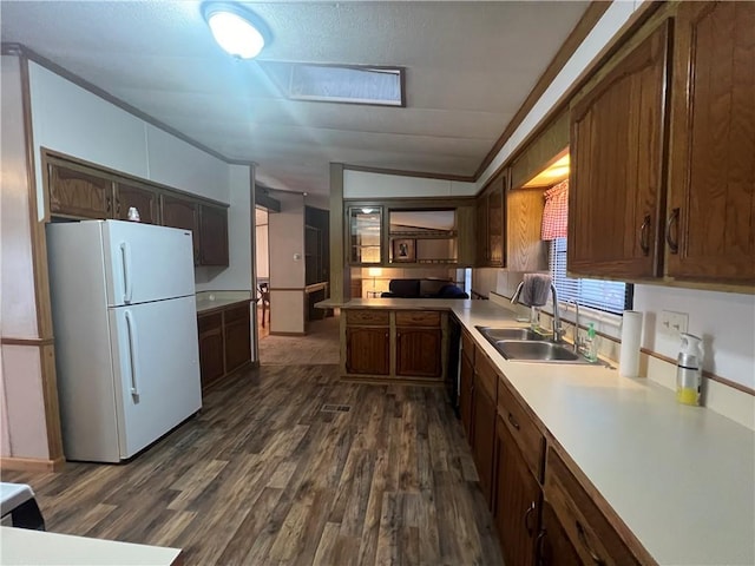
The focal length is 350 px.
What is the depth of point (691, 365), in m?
1.171
